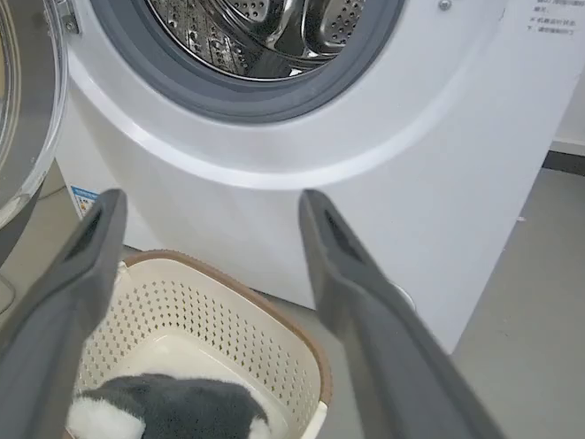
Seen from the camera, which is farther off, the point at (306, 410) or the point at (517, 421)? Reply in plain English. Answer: Looking at the point at (306, 410) and the point at (517, 421), the one further back is the point at (517, 421).
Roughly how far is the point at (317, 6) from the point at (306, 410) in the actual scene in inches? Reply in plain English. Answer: Going straight from the point at (317, 6) to the point at (306, 410) covers 25.1 inches.
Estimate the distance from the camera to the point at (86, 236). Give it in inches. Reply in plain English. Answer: The point at (86, 236) is at a depth of 3.5 inches.
